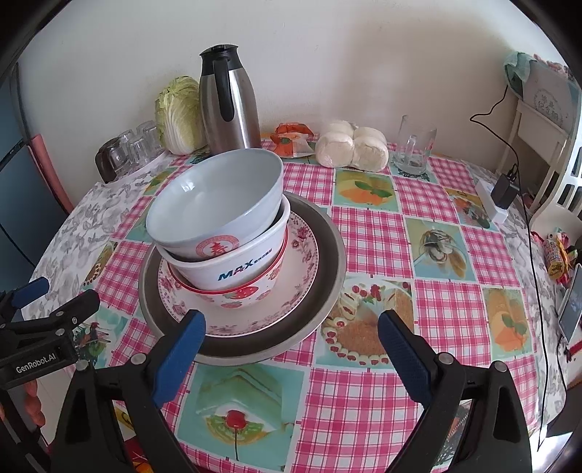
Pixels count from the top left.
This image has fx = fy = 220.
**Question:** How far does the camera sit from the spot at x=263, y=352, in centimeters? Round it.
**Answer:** 16 cm

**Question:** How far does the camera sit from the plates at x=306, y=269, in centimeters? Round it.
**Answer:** 23 cm

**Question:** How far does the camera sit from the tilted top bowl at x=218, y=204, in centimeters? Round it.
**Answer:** 18 cm

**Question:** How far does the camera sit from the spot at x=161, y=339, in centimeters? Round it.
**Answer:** 8 cm

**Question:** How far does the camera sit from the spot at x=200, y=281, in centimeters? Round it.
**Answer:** 15 cm

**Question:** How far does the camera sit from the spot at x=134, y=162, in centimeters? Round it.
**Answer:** 49 cm

